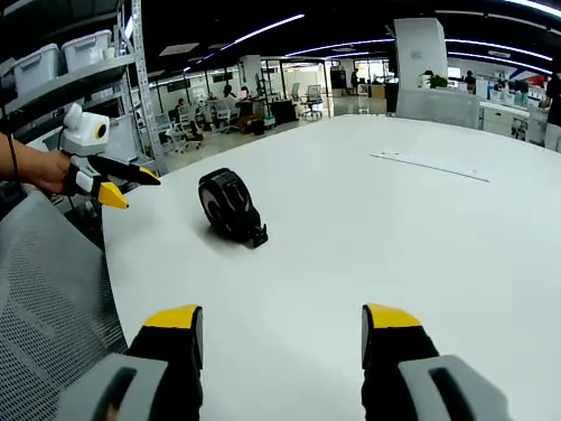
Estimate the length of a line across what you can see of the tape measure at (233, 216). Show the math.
Real size ≈ 10.0 cm
Endpoints: (212, 171), (246, 242)
Apparent size = √((246 − 212)² + (242 − 171)²) = 79 px
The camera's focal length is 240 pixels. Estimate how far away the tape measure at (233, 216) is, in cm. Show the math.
Depth = focal length × real size ÷ apparent size = 240 × 10.0 ÷ 79 = 30.4 cm
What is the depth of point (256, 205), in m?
0.382
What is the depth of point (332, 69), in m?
5.137
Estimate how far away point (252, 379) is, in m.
0.135
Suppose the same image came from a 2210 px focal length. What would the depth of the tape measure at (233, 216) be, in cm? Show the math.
Depth = focal length × real size ÷ apparent size = 2210 × 10.0 ÷ 79 = 279.7 cm
